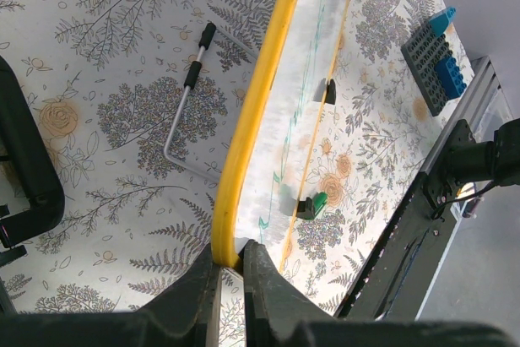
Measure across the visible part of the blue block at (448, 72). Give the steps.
Physical size ≈ 6.8 cm
Edges: (442, 59), (459, 96)
Apparent size = √((459 − 442)² + (96 − 59)²) = 41 px
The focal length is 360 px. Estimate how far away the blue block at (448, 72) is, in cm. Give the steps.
Distance from the camera = focal length × physical size / apparent size = 360 × 6.8 / 41 = 59.7 cm
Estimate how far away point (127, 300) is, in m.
0.302
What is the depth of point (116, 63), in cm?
31.1
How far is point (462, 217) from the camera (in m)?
0.633
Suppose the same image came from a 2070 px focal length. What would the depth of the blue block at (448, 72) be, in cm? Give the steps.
Distance from the camera = focal length × physical size / apparent size = 2070 × 6.8 / 41 = 343.3 cm
